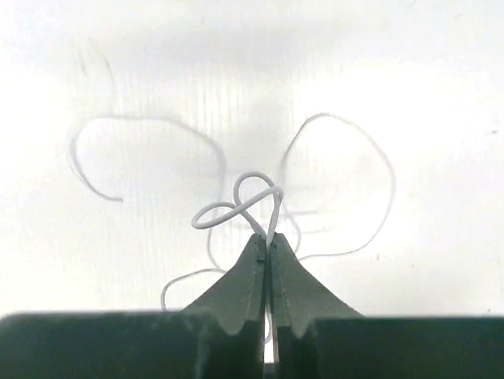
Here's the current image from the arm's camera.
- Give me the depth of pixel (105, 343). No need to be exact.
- approximately 32 millimeters
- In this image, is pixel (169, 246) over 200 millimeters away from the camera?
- yes
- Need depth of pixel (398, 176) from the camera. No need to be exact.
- approximately 264 millimeters
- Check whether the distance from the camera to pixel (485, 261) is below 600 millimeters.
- yes
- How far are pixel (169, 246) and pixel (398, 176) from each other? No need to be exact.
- approximately 172 millimeters
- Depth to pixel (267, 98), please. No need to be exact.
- approximately 255 millimeters
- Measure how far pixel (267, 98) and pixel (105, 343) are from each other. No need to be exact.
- approximately 236 millimeters
